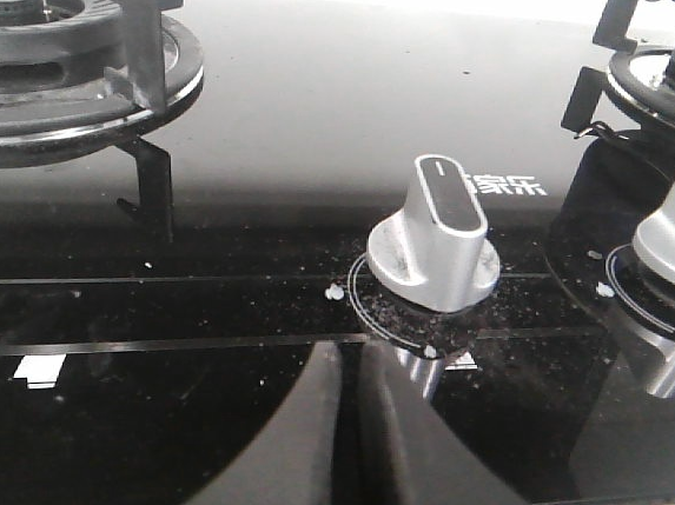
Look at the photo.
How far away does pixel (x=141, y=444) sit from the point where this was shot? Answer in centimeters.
14.3 centimeters
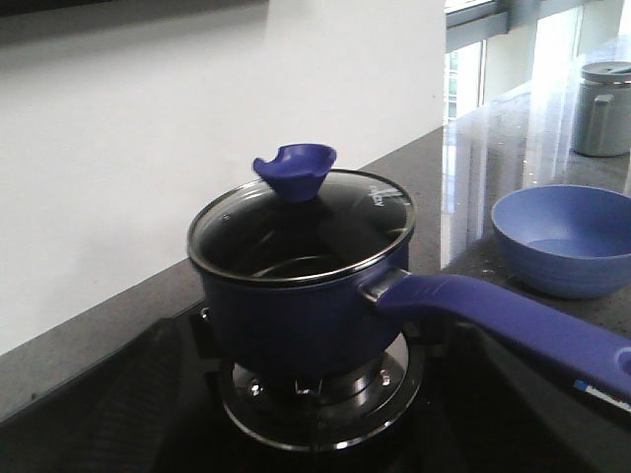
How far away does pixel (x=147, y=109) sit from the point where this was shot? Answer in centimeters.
52.9 centimeters
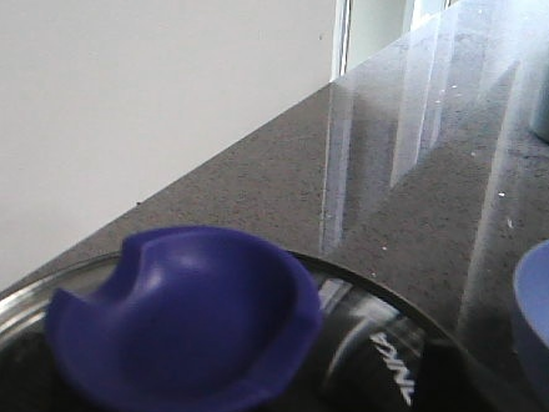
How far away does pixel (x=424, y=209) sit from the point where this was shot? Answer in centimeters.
53.5 centimeters
